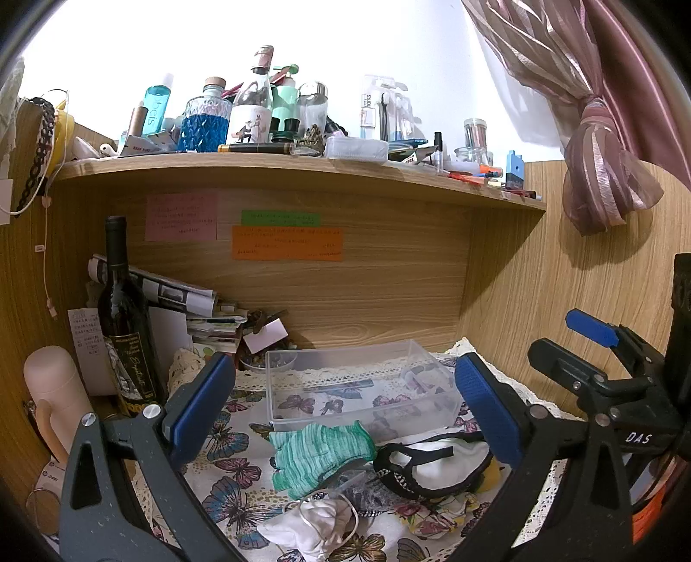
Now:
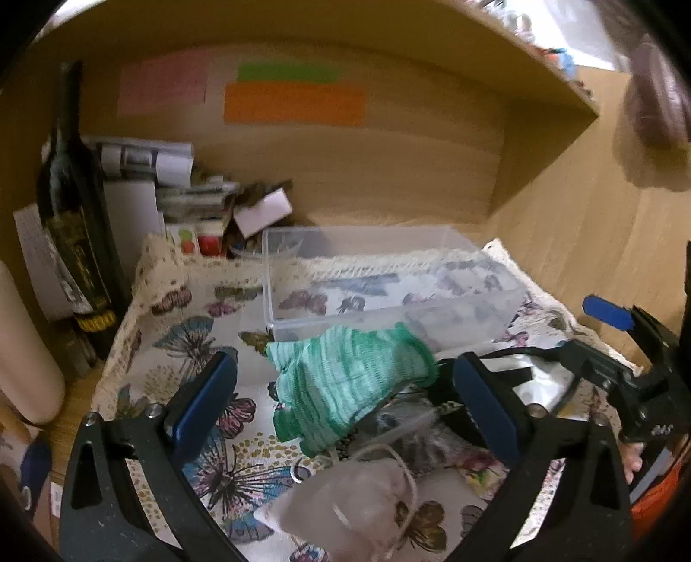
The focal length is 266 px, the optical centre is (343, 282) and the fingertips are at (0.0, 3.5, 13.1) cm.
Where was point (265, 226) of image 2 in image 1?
[267, 346]
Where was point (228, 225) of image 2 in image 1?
[239, 345]
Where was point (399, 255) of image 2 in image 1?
[374, 364]
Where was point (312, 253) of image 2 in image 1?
[304, 366]
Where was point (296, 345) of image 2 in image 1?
[288, 434]
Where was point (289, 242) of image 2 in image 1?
[285, 359]
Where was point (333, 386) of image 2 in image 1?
[309, 458]
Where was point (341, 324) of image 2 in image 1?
[316, 422]
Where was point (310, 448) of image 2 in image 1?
[295, 494]
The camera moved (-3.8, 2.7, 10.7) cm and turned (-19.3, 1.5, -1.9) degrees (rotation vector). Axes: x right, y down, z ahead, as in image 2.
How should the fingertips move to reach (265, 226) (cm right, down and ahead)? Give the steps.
Match in image 1: (267, 346)
Lens distortion: too large to triangulate
Depth ≈ 31.7 cm
Right of the camera ≈ -9.8 cm
Down from the camera ≈ -7.1 cm
From the fingertips = (right, down, depth) - fingertips = (-9.8, -7.1, 31.7) - (0.0, 3.5, 13.1) = (-9.8, -10.6, 18.6) cm
Between the fingers? no
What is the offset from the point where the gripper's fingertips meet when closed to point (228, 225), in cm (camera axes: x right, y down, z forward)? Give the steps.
Match in image 1: (239, 345)
Lens distortion: too large to triangulate
Depth ≈ 30.0 cm
Right of the camera ≈ -14.2 cm
Down from the camera ≈ -7.0 cm
From the fingertips = (right, down, depth) - fingertips = (-14.2, -7.0, 30.0) - (0.0, 3.5, 13.1) = (-14.2, -10.5, 16.9) cm
Between the fingers? no
